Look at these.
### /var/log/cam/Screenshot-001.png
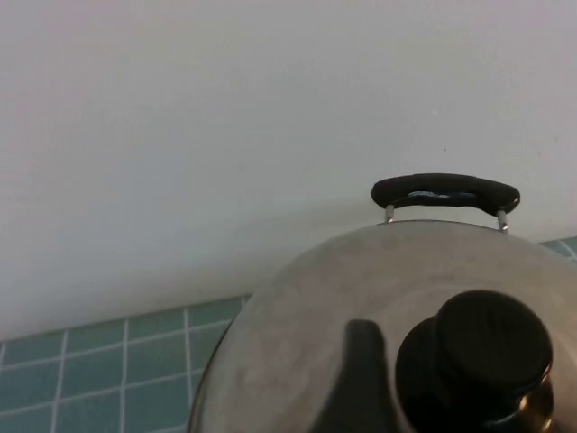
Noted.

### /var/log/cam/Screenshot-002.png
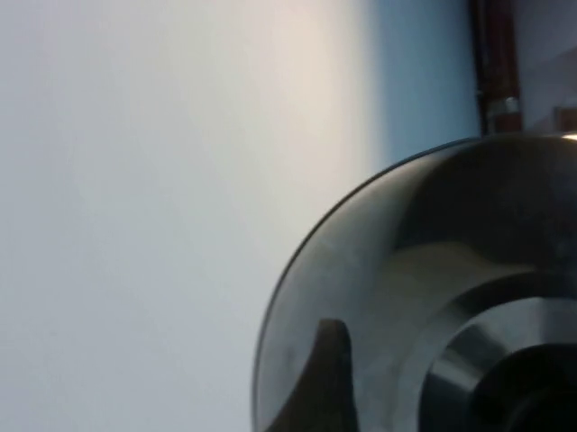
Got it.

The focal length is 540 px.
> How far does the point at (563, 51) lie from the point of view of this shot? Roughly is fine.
2398 millimetres
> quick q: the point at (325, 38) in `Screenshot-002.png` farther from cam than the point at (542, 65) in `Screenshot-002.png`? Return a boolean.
false
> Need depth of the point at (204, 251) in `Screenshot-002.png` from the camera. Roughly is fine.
735 millimetres
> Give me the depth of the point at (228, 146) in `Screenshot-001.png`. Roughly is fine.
397 millimetres
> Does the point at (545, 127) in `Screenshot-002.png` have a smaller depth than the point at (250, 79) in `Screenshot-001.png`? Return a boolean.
false
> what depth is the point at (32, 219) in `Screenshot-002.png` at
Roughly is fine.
522 millimetres
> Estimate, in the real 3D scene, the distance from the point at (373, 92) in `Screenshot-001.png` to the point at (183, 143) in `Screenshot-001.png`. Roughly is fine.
140 millimetres
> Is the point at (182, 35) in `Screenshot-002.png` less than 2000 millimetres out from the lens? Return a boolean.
true
